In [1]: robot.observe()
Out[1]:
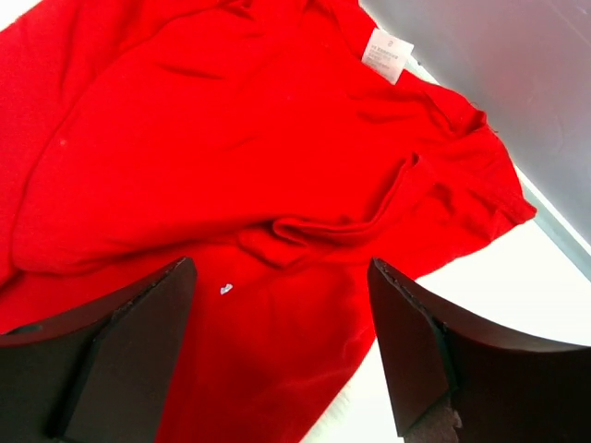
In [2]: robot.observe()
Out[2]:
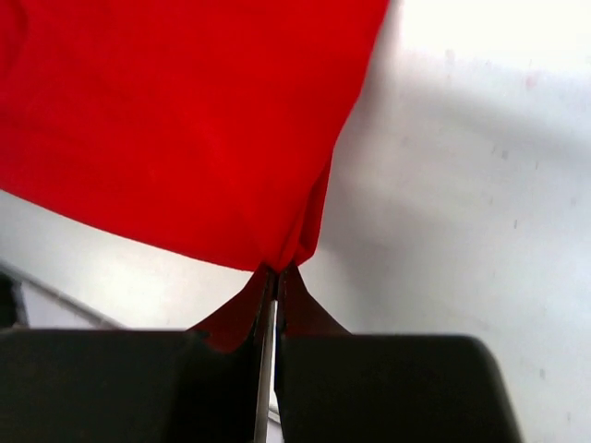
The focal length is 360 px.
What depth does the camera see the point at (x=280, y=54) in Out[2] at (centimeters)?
approximately 16.2 centimeters

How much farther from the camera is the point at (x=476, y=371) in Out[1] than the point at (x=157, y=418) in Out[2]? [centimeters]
3.2 centimeters

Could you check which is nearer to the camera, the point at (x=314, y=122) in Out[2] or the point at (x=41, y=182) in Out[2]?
the point at (x=314, y=122) in Out[2]

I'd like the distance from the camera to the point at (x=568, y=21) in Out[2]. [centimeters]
approximately 13.5 centimeters

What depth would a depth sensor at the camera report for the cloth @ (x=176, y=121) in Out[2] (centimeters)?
approximately 19.1 centimeters

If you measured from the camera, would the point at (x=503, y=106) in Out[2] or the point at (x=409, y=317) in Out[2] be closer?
the point at (x=503, y=106) in Out[2]

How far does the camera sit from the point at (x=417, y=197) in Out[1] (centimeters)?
approximately 19.9 centimeters

